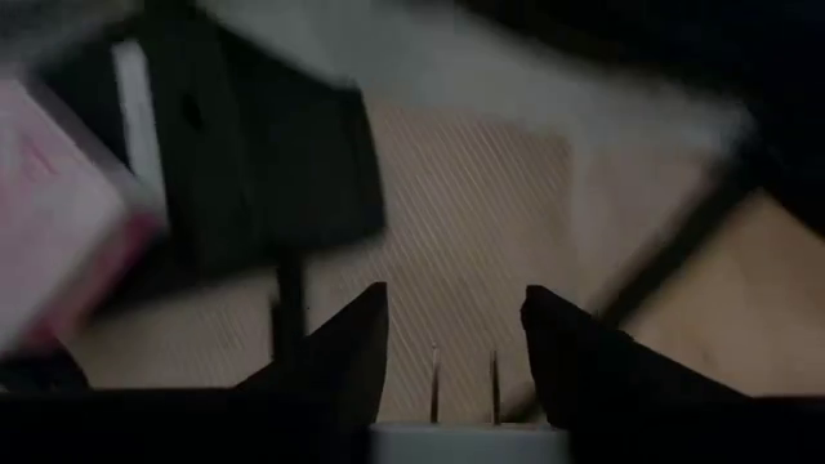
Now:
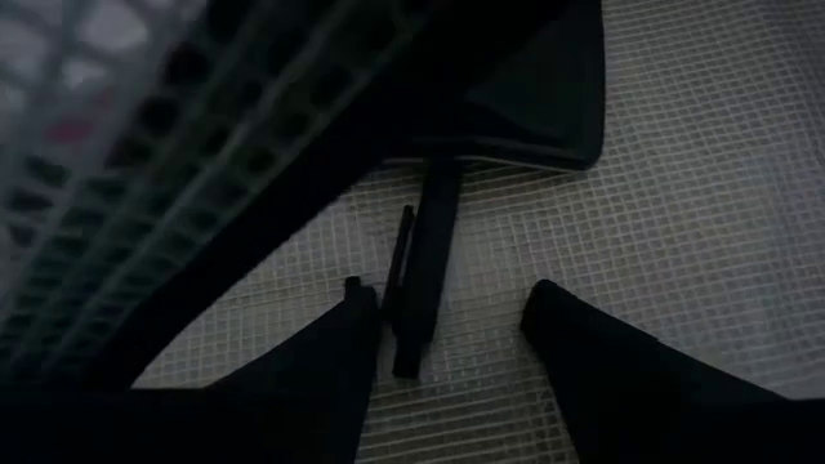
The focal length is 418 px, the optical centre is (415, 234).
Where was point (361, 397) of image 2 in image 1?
on the gripper
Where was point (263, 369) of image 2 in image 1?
on the gripper
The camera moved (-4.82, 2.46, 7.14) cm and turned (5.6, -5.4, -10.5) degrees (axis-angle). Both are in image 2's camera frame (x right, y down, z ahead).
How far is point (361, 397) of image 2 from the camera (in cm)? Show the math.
Match in image 1: it moves with the camera, so can't triangulate
Depth by eye: about 8.6 cm
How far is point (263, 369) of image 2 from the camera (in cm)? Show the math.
Match in image 1: it moves with the camera, so can't triangulate
Depth by eye: about 6.4 cm
